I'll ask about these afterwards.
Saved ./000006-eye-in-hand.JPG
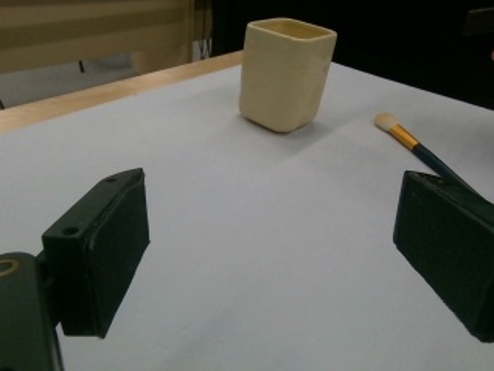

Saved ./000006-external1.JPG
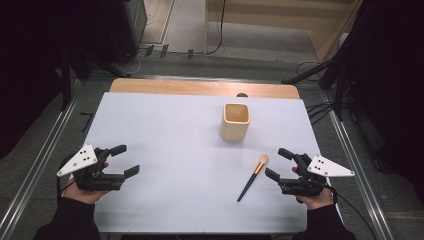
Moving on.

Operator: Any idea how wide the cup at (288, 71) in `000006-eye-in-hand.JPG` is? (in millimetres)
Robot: 95 mm
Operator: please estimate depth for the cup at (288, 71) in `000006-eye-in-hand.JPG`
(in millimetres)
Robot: 358 mm
